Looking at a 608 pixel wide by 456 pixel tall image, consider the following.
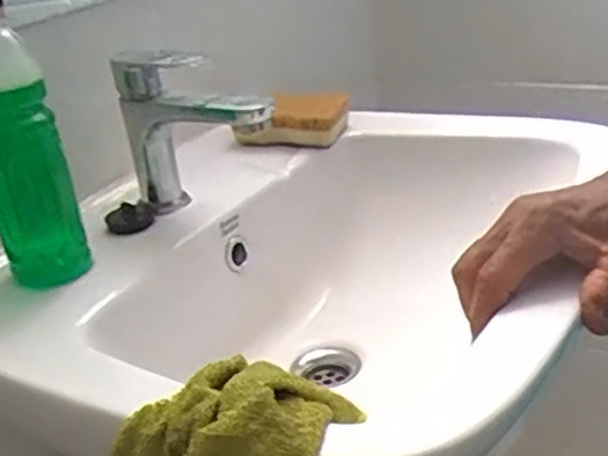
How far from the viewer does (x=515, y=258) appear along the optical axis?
0.420 meters

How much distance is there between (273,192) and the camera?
2.218ft

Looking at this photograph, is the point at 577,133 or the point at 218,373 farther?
the point at 577,133

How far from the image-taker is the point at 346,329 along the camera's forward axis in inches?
26.57

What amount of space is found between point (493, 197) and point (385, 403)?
222 millimetres

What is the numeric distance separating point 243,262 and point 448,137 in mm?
238

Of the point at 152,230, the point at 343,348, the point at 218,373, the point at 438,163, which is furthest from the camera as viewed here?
the point at 438,163

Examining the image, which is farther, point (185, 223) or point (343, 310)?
point (343, 310)

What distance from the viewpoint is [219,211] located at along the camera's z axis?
2.056 feet

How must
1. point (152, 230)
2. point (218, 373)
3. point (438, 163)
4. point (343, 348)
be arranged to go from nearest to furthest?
1. point (218, 373)
2. point (152, 230)
3. point (343, 348)
4. point (438, 163)

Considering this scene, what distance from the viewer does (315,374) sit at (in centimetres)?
65.7

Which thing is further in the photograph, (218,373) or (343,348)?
(343,348)

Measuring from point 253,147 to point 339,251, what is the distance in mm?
136

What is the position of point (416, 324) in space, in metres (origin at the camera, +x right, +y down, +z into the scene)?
(0.100, 0.086, 0.663)

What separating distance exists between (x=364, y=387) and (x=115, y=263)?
229 millimetres

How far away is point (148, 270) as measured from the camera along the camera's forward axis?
1.780 ft

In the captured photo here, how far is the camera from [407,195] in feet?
2.363

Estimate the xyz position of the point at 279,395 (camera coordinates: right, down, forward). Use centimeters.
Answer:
(-1.1, 7.8, 34.5)

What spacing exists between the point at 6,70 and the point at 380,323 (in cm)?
36.9

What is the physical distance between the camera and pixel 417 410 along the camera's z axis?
0.623 meters

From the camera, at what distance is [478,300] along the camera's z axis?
0.423 meters

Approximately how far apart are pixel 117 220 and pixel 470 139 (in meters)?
0.336

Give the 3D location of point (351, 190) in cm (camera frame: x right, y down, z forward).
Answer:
(4.5, -3.5, 72.1)
